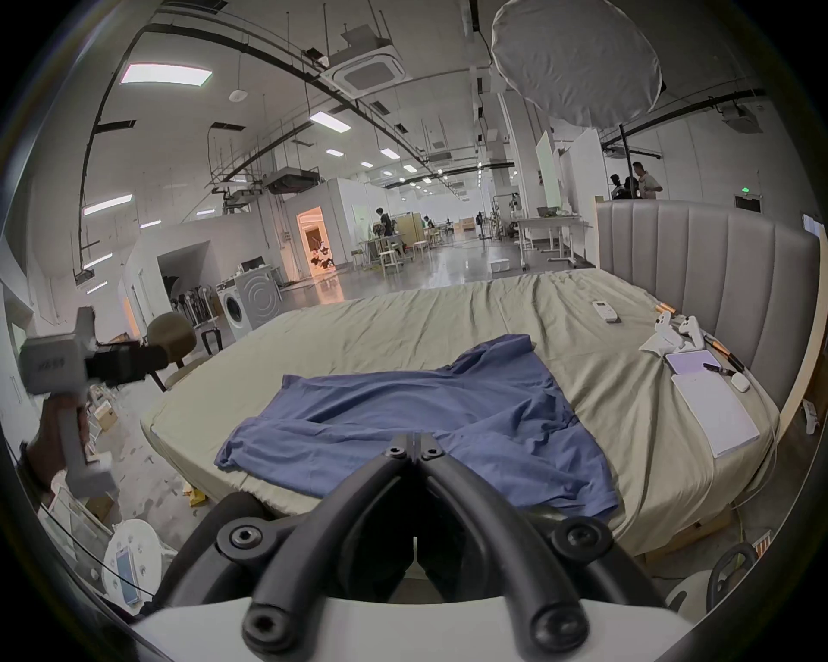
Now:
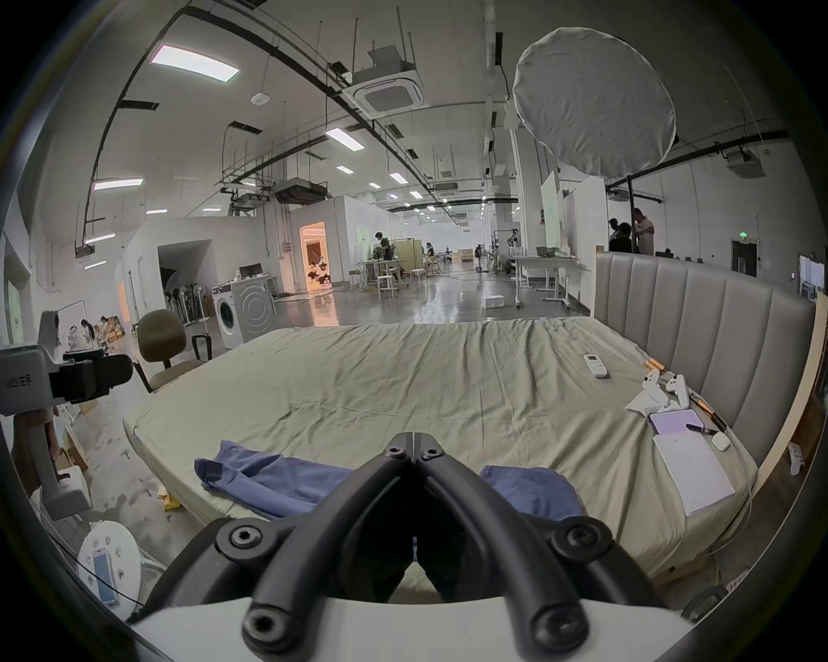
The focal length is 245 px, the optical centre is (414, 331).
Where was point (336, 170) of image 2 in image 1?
[325, 154]
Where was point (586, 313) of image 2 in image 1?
[592, 267]
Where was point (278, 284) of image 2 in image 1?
[282, 274]
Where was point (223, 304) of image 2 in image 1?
[229, 299]
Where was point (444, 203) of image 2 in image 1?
[439, 174]
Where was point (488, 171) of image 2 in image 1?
[481, 137]
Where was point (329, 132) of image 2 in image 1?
[313, 117]
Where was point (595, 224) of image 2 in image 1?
[594, 179]
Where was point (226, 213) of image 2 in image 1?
[220, 213]
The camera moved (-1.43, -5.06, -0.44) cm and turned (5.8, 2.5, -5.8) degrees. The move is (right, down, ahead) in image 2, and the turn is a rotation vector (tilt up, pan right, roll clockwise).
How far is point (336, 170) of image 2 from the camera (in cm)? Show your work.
In image 1: (325, 154)
Lens distortion: too large to triangulate
Depth ≈ 665.2 cm
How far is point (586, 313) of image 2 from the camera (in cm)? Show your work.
In image 1: (592, 267)
Lens distortion: too large to triangulate
Depth ≈ 274.3 cm
